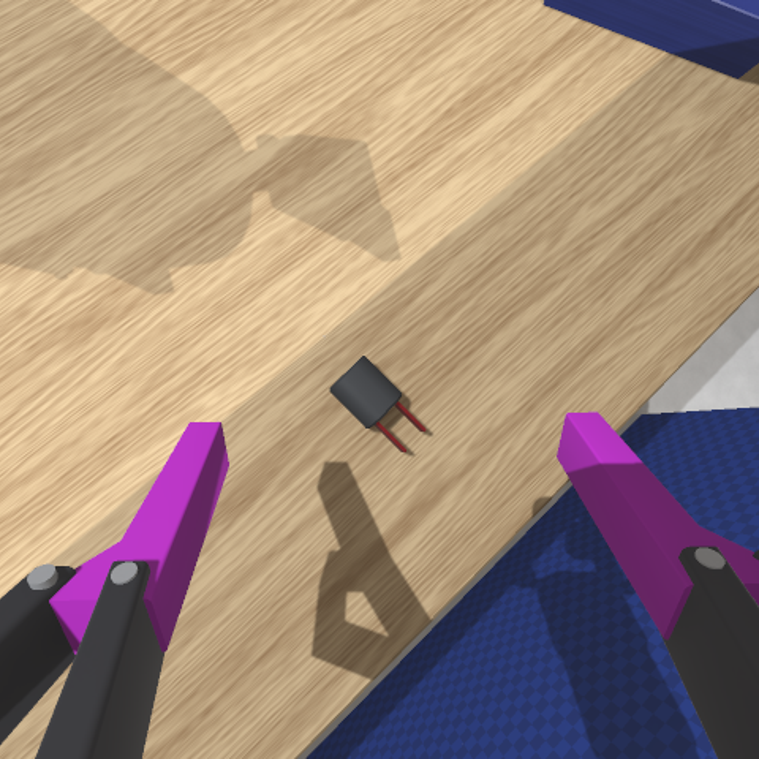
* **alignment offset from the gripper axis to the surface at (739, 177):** Right: 20.2 cm and up: 4.9 cm.
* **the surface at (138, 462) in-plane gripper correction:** Left: 10.2 cm and down: 4.8 cm.
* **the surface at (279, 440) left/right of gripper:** Left.
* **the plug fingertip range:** 6.9 cm.
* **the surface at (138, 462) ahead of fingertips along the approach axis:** 5.1 cm.
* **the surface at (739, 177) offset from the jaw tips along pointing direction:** 17.5 cm.
